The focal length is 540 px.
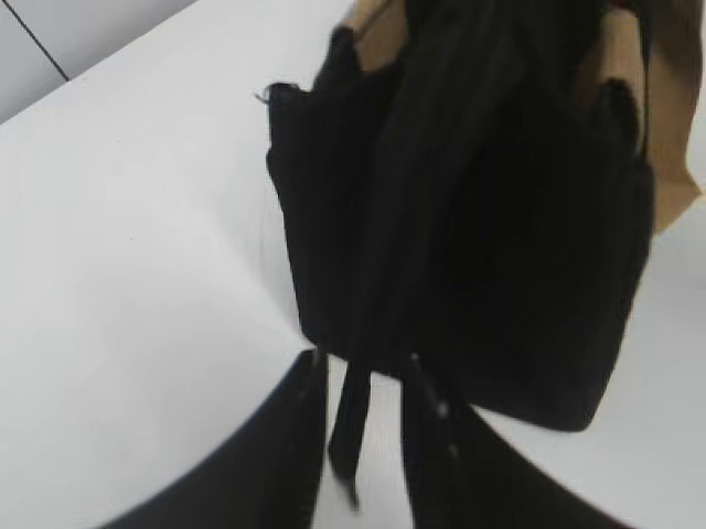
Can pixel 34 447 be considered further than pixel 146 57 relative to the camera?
No

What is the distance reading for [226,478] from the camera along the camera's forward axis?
70mm

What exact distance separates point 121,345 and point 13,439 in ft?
0.213

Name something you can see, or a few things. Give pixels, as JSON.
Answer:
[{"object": "bag", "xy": [475, 220]}]

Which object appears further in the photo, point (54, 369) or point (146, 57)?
point (146, 57)

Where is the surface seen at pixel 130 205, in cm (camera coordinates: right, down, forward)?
(-13.3, -2.6, 32.1)

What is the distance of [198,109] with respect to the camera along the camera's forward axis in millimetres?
356

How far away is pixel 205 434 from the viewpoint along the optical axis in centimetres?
25.6

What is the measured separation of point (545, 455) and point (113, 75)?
1.157ft

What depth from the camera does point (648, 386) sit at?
242mm

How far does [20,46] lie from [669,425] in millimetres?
467

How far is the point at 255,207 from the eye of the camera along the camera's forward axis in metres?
0.315

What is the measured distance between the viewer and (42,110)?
0.365 meters

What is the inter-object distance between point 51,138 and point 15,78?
81 mm

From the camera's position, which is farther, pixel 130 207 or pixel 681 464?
pixel 130 207

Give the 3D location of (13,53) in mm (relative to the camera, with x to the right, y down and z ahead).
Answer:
(-247, -142, 394)

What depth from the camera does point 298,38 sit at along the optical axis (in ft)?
1.250

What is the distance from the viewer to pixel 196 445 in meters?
0.254
